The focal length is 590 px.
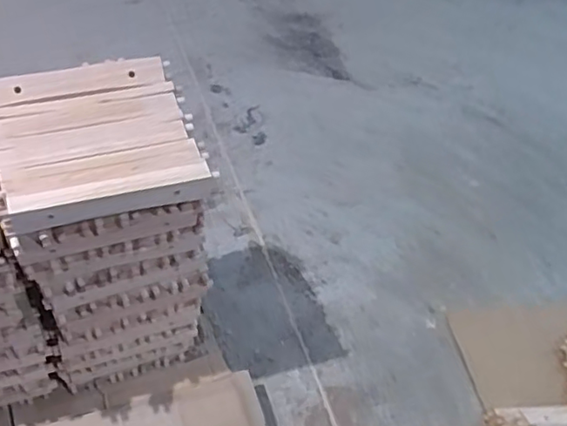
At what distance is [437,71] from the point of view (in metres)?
2.110

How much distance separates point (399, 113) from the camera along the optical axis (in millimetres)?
1971

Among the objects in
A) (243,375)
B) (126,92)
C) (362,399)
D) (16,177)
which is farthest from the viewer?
(362,399)

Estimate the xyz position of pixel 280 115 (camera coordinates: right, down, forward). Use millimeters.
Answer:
(-18, -292, 1858)

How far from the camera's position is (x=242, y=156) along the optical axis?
1715 mm

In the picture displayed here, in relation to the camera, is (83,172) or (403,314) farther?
(403,314)

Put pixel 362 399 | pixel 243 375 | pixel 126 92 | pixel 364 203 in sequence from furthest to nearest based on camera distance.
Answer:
pixel 364 203 > pixel 362 399 > pixel 243 375 > pixel 126 92

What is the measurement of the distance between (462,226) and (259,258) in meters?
0.601

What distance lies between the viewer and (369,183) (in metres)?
1.761

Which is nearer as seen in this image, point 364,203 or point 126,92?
point 126,92

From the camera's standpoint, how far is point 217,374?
3.927 feet

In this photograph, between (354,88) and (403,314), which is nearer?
(403,314)

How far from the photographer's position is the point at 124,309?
948 millimetres

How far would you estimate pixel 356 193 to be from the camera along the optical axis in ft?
5.653

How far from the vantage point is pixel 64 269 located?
789mm

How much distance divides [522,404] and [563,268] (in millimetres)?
456

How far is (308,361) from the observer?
1367 mm

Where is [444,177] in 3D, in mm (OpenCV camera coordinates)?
(463, -97, 1853)

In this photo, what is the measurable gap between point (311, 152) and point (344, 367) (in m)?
0.690

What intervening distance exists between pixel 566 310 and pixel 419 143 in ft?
2.094

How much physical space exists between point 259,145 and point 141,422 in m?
0.930

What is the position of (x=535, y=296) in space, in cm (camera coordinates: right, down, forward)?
(63.5, 22.2, 160.6)

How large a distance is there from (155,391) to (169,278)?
347 millimetres
